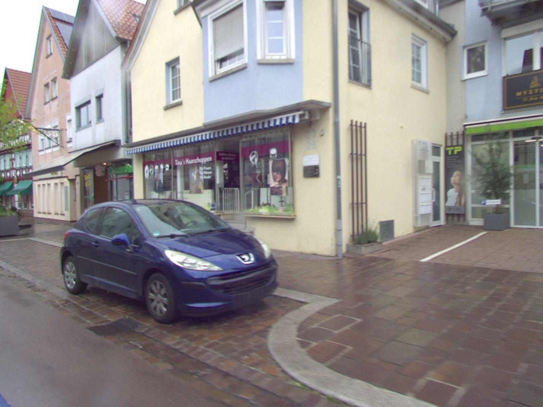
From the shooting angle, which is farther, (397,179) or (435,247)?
(397,179)

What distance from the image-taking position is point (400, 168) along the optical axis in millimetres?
10203

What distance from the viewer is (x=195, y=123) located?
11.7 meters

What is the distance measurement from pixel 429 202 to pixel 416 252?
3283 mm

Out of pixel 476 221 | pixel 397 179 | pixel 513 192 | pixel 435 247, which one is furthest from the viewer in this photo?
pixel 476 221

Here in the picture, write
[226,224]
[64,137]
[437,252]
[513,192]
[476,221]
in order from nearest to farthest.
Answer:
1. [226,224]
2. [437,252]
3. [513,192]
4. [476,221]
5. [64,137]

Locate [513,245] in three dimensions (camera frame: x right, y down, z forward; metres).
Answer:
(5.35, 0.91, 8.28)

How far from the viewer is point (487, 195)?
1076 cm

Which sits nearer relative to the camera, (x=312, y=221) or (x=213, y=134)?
(x=312, y=221)

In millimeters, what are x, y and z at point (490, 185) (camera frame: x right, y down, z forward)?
(6218, -494, 10607)

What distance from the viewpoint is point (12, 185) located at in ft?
113

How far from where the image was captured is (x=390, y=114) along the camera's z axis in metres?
9.88

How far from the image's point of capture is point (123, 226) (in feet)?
19.2

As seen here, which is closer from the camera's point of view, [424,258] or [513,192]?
[424,258]

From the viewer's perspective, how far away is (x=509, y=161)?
441 inches

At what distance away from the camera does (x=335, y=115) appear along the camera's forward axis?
8.20 m

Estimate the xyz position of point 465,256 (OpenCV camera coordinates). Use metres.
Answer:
(3.86, 1.02, 7.47)

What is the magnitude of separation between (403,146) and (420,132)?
3.61ft

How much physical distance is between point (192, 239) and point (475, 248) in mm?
6462

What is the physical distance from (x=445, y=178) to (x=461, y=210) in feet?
3.68

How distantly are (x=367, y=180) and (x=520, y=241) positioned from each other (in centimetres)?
378

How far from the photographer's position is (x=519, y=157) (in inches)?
436

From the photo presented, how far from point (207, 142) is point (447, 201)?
25.8 ft
